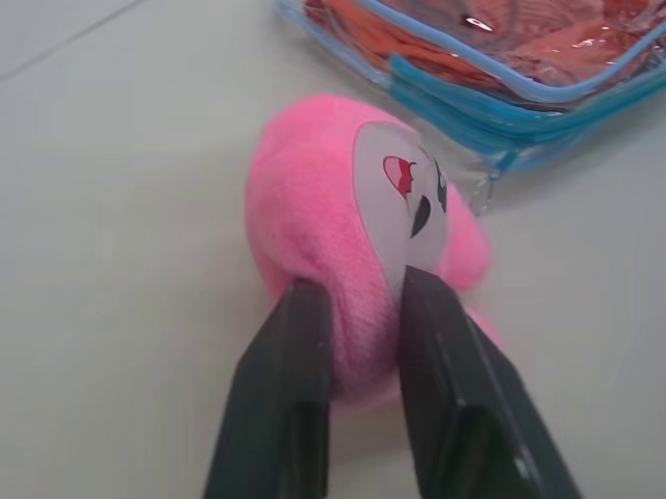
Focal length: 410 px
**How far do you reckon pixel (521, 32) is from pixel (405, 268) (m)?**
0.150

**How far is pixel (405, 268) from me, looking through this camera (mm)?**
86

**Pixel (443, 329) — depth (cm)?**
6.6

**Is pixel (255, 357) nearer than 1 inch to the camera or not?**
no

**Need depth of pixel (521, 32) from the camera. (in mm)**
176

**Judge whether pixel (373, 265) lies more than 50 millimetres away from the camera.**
yes

